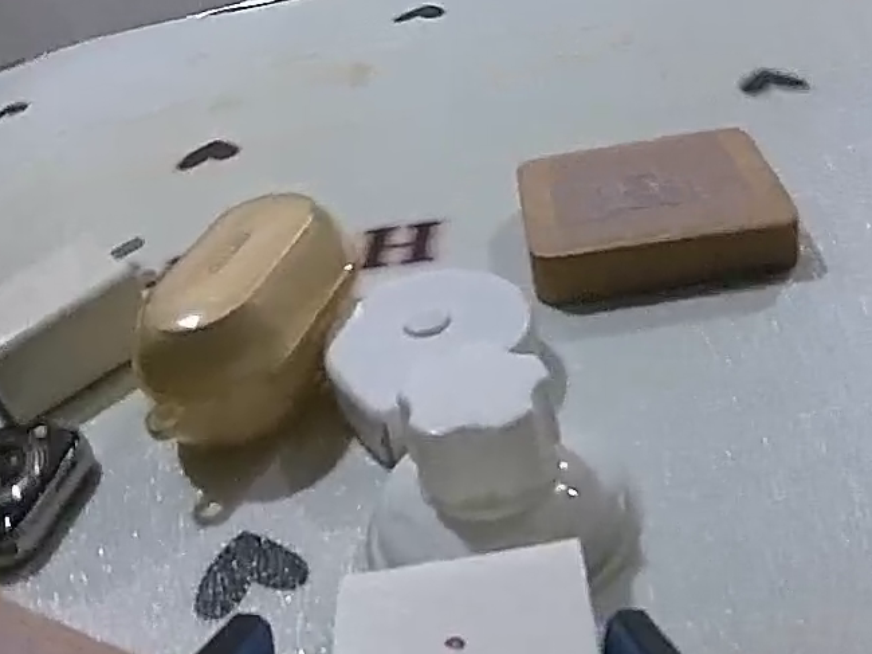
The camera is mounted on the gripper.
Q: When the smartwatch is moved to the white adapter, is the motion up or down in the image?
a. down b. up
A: b.
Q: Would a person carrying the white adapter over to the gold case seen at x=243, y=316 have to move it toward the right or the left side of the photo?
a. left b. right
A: b.
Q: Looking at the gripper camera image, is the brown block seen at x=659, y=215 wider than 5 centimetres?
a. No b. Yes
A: b.
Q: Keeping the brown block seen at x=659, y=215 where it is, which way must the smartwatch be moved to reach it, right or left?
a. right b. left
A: a.
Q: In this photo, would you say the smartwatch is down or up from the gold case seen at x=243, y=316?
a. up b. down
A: b.
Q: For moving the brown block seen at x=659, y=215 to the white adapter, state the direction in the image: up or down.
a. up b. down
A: b.
